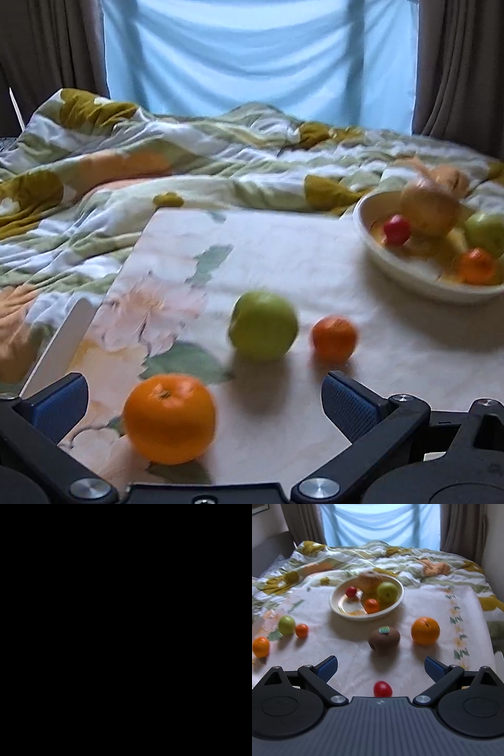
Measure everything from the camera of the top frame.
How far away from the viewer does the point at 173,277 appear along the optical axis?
355mm

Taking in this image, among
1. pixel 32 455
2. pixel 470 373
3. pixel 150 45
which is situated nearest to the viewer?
pixel 32 455

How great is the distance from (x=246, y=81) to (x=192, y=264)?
1321mm

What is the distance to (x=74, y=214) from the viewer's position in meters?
0.836

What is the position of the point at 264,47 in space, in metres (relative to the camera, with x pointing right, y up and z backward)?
(0.071, 0.819, -1.405)

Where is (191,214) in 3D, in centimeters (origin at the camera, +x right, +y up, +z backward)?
(-7.1, 4.4, -45.4)

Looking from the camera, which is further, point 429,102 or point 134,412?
point 429,102

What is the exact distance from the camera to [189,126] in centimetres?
97.5

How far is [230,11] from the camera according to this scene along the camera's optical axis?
132.8 centimetres

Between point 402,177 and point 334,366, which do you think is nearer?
point 334,366

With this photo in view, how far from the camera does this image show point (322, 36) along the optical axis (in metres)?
1.361

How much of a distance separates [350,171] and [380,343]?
779mm

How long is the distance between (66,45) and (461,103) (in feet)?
4.973

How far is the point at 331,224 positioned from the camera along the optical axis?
0.437 m

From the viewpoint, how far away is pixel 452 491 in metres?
0.053

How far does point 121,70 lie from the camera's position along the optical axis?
1470 mm

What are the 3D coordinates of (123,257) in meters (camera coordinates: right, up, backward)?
(-0.243, -0.008, -0.708)

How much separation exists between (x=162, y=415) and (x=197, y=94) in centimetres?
153.7

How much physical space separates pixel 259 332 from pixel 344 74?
146.8 centimetres

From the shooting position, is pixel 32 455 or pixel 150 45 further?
pixel 150 45

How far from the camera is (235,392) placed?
9.98 inches

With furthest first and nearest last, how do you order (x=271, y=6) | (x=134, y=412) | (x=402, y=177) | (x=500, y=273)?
(x=271, y=6)
(x=402, y=177)
(x=500, y=273)
(x=134, y=412)

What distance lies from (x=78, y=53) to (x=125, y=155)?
729mm
